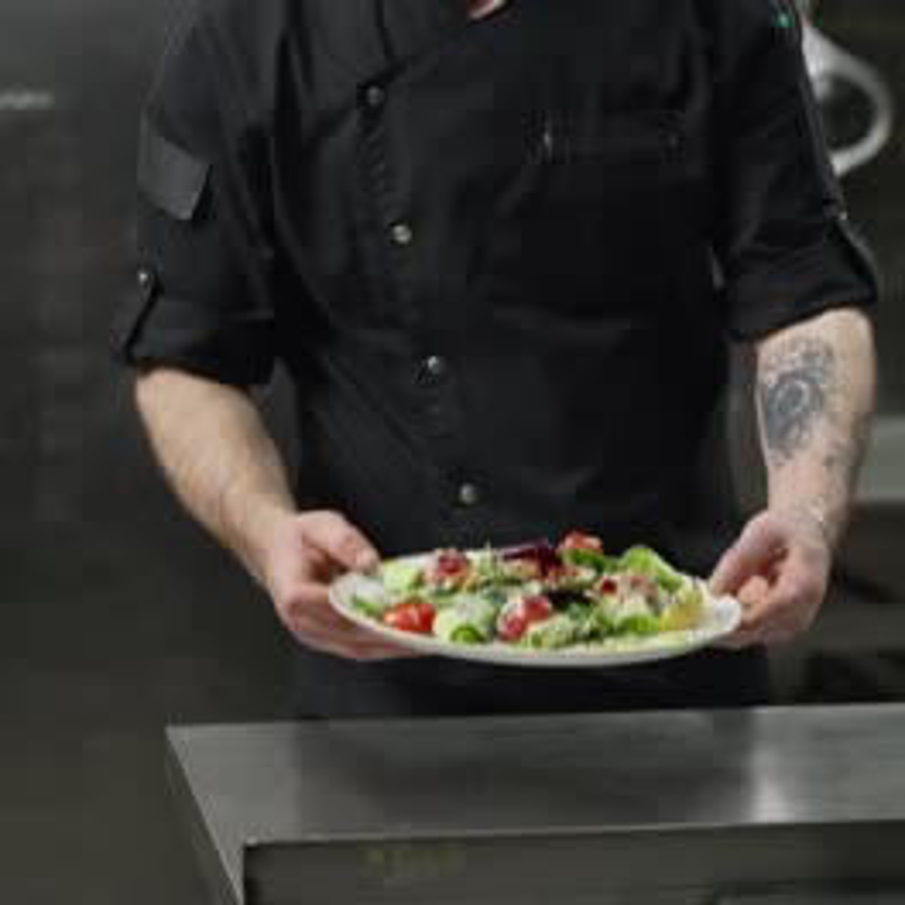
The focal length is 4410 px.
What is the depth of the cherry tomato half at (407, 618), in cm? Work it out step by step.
Endpoints: (381, 616), (434, 616)
Actual size ≈ 3.7 cm
Size in the image = 434 - 381 = 53 px
Depth = focal length · actual size / size in the image = 4410 · 3.7 / 53 = 307.9 cm
